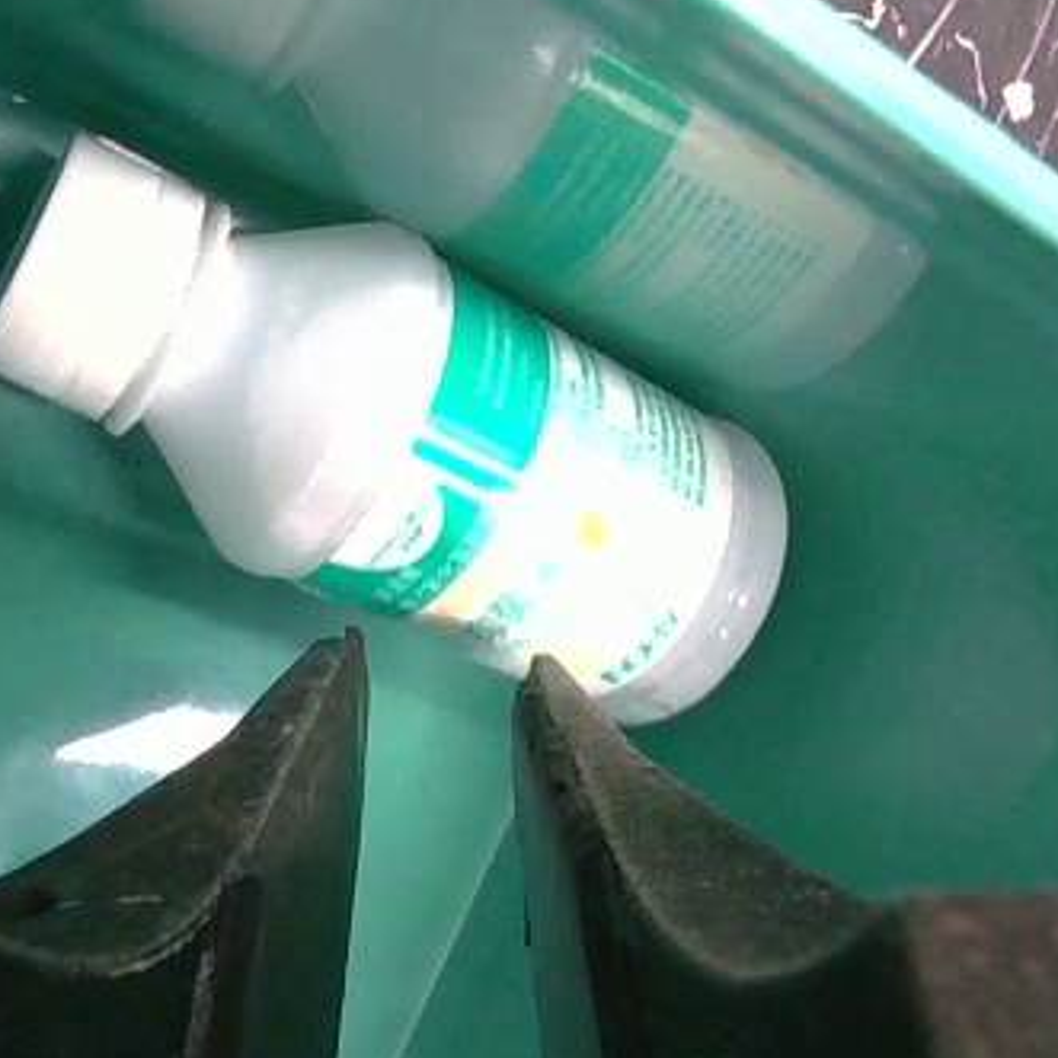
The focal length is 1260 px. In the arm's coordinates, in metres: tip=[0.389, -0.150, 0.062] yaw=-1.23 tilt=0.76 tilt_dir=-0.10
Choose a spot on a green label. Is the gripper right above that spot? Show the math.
Green label: at (404, 557)
Spot straight below the gripper: (333, 596)
Gap right in the picture ≈ -0.004 m
Gap up in the picture ≈ 0.015 m
Picture right, in the arm's axes = (cos(yaw), sin(yaw)) = (cos(-1.23), sin(-1.23)) = (0.334, -0.942)
Picture up, in the arm's axes = (-sin(yaw), cos(yaw)) = (0.942, 0.334)
Move = gap right × picture right + gap up × picture up = -0.004 × (0.334, -0.942) + 0.015 × (0.942, 0.334) = (0.013, 0.009) m
Goal = tip + move = (0.389, -0.150) + (0.013, 0.009) = (0.402, -0.141) m
Length of the move = √(0.013² + 0.009²) = 0.016 m
Lined up (within 0.02 m)? 0.016 < 0.02, so yes
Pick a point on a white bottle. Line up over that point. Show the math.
White bottle: at (385, 439)
Spot straight below the gripper: (333, 596)
Gap right in the picture ≈ -0.008 m (measured in the arm's xy plane; from this camera angle, the point appears right of the landing spot)
Gap up in the picture ≈ 0.029 m
Picture right, in the arm's axes = (cos(yaw), sin(yaw)) = (cos(-1.23), sin(-1.23)) = (0.334, -0.942)
Picture up, in the arm's axes = (-sin(yaw), cos(yaw)) = (0.942, 0.334)
Move = gap right × picture right + gap up × picture up = -0.008 × (0.334, -0.942) + 0.029 × (0.942, 0.334) = (0.025, 0.017) m
Goal = tip + move = (0.389, -0.150) + (0.025, 0.017) = (0.414, -0.133) m
Length of the move = √(0.025² + 0.017²) = 0.030 m
Already lined up (within 0.02 m)? 0.030 ≥ 0.02, so no
